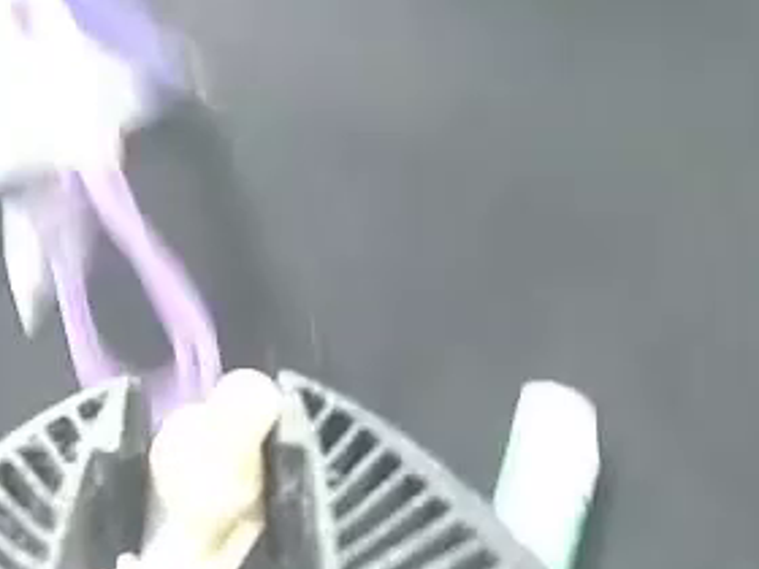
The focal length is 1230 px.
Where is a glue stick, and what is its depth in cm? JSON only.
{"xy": [548, 472], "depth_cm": 31.7}
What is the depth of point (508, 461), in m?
0.326
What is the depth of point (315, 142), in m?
0.410
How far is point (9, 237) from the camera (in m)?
0.430
